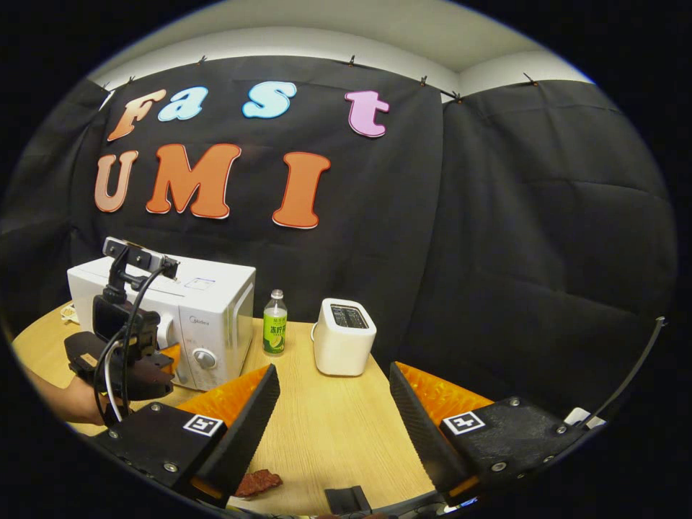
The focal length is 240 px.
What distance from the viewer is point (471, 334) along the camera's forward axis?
64.5 centimetres

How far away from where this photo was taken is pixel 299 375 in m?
0.50

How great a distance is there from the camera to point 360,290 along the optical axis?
2.742 ft

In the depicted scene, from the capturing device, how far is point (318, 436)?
1.001 ft

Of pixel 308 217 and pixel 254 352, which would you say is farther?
pixel 308 217

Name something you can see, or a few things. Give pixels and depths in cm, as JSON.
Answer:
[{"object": "round wooden table", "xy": [331, 425], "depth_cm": 34.1}, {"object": "small green-labelled bottle", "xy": [276, 331], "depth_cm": 55.7}]

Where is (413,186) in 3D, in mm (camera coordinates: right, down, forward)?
(257, -312, 797)

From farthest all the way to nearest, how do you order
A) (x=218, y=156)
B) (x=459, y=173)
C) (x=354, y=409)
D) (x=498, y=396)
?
(x=459, y=173) → (x=218, y=156) → (x=498, y=396) → (x=354, y=409)

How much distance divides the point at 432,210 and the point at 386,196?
20.3 centimetres

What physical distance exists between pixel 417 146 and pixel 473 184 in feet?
0.89

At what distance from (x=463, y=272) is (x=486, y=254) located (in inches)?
4.49

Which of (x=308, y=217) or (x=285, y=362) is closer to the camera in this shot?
(x=285, y=362)

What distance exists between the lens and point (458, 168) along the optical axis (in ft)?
2.52

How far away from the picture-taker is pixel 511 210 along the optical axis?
1.904ft

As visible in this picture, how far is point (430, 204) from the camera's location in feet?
2.71

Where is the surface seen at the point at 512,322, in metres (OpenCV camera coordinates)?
(0.510, 0.209, 0.529)

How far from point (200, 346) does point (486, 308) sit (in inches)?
30.44

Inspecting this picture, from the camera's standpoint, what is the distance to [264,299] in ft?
2.51
